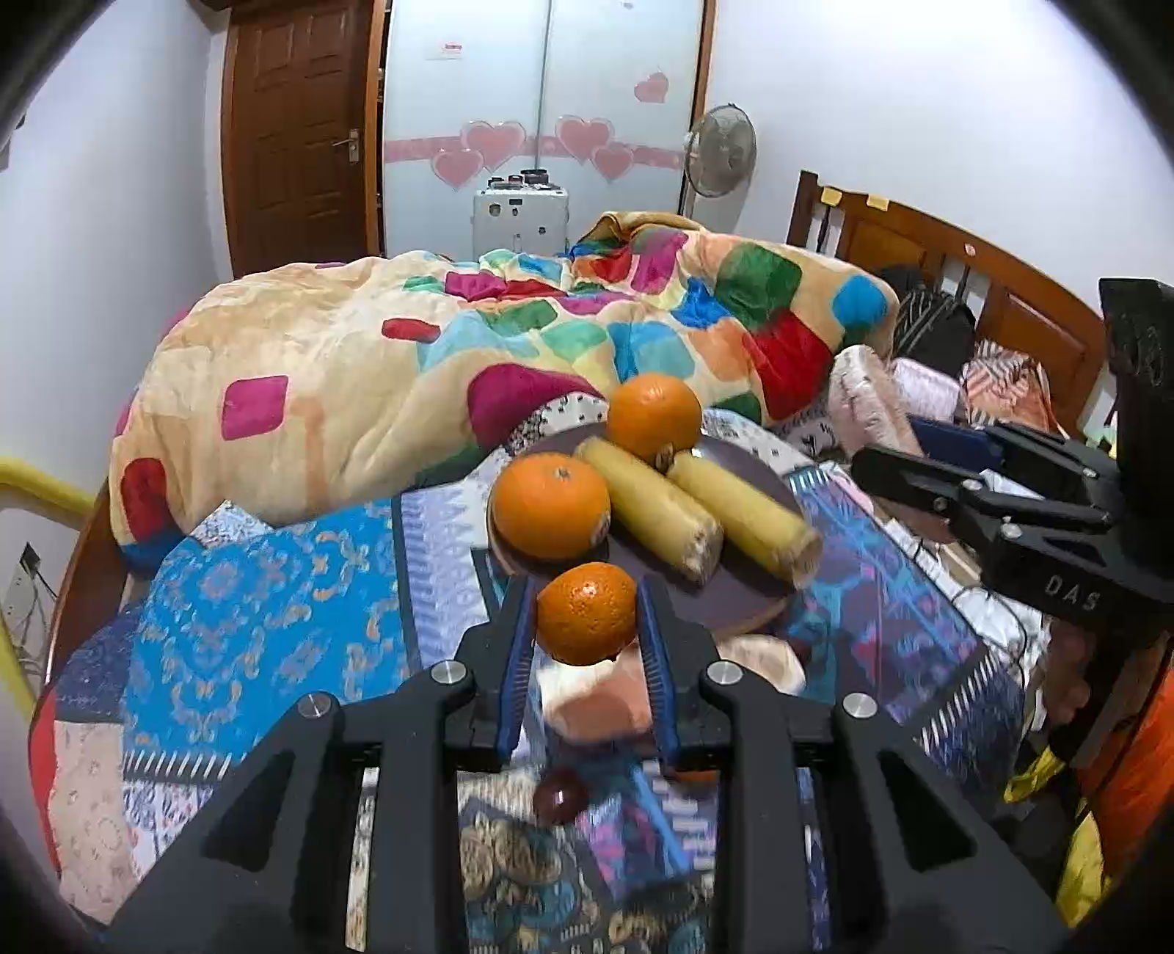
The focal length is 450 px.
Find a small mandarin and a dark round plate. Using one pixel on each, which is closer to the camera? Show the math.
Small mandarin: pixel (585, 613), depth: about 11.0 cm
Dark round plate: pixel (742, 599), depth: about 22.5 cm
Comparison: 11.0 < 22.5
Answer: small mandarin
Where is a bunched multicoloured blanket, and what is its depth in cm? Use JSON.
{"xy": [441, 368], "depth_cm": 44.8}
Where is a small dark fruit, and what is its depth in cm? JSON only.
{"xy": [560, 802], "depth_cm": 14.2}
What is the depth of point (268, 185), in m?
1.590
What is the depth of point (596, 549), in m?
0.259
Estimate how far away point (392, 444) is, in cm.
42.0
